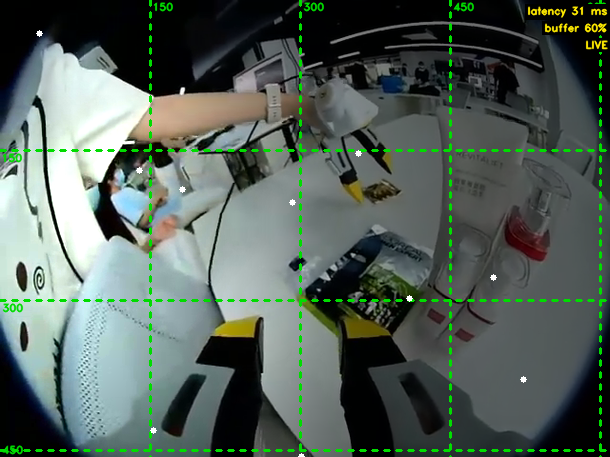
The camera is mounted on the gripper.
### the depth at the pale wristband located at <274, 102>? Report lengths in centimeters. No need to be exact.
The camera is 27cm from the pale wristband located at <274, 102>.

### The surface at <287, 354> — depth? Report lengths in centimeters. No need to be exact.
Around 18cm.

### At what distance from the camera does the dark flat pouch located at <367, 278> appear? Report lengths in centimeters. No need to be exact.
It's roughly 22cm from the lens.

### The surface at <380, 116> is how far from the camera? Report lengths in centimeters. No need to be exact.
Looks like 223cm.

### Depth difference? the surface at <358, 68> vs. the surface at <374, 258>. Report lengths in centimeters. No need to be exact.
The gap is 275cm.

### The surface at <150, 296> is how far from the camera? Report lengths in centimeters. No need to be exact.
Close to 20cm.

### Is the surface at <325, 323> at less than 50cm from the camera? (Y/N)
Y

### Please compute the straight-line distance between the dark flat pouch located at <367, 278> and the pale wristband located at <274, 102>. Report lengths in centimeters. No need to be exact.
Approximately 29cm.

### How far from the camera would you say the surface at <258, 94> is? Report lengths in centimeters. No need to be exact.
Roughly 26cm.

